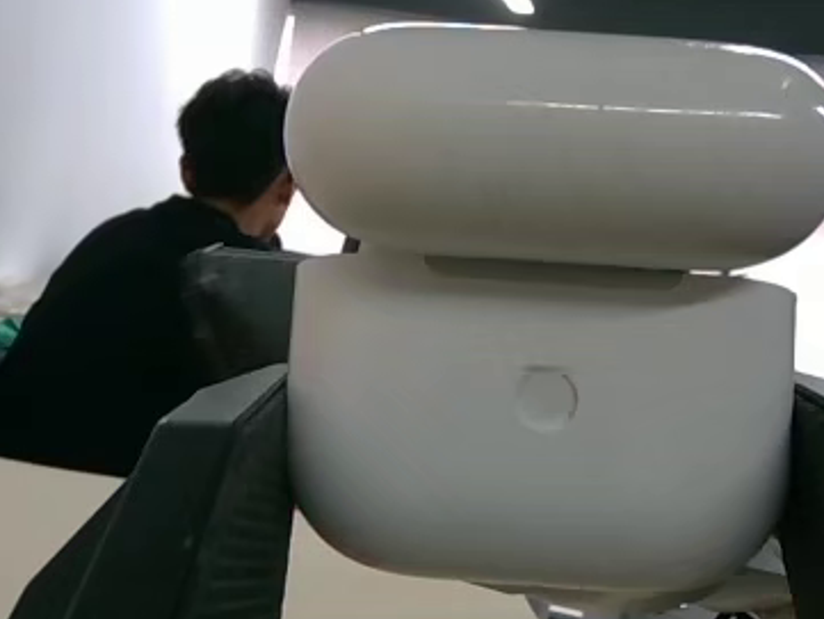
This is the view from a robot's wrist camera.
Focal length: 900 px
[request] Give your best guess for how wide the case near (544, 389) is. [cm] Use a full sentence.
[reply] The estimated width of the case near (544, 389) is 5.0 cm.
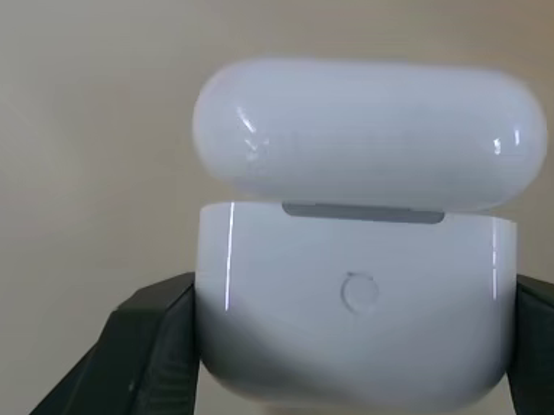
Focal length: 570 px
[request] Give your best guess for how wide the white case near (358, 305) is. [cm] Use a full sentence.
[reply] The estimated width of the white case near (358, 305) is 4.9 cm.
